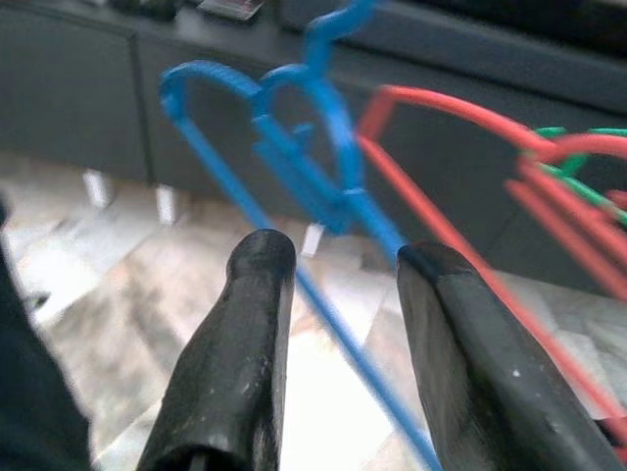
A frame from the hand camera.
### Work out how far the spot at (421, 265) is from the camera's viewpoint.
Approximately 8.5 cm.

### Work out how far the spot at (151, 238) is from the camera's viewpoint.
Approximately 106.6 cm.

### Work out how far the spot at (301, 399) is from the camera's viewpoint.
Approximately 85.0 cm.

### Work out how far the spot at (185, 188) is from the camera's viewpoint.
Approximately 89.5 cm.

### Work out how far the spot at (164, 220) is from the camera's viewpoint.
Approximately 111.5 cm.

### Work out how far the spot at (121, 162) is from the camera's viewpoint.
Approximately 86.4 cm.

